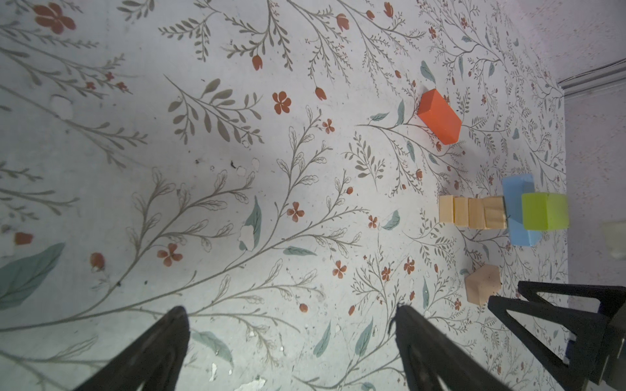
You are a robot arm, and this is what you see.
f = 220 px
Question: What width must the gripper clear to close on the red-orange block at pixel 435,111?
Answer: Approximately 3.5 cm.

